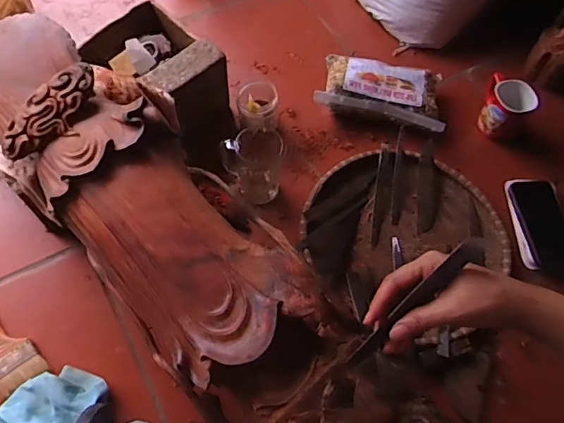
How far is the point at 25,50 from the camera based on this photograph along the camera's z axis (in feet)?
2.069

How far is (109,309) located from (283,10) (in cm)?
71.4

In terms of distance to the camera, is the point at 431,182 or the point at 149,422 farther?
the point at 431,182

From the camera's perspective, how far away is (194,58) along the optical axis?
0.802m

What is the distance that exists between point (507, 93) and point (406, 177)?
0.839ft

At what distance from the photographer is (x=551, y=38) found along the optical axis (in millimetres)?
908

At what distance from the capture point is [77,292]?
2.432 feet

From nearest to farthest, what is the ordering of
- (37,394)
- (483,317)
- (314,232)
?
(483,317) < (37,394) < (314,232)

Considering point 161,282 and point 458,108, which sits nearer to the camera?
point 161,282

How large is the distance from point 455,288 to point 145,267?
348mm

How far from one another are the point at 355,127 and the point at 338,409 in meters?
0.545

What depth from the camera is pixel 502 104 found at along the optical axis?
0.848m

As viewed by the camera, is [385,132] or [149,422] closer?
[149,422]

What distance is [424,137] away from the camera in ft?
2.838

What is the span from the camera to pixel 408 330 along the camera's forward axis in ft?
1.338

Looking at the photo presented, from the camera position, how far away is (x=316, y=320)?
29.15 inches

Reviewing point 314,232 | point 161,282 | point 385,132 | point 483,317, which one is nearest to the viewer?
point 483,317

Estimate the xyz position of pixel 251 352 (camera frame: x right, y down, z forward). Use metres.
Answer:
(-0.032, 0.149, 0.508)

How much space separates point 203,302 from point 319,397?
0.541 ft

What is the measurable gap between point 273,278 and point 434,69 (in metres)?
0.672

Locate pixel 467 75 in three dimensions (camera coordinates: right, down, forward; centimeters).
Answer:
(36.3, -26.8, 94.3)

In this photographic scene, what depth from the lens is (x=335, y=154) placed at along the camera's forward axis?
2.883ft

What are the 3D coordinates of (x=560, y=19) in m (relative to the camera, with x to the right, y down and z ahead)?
(0.541, -0.373, 0.934)
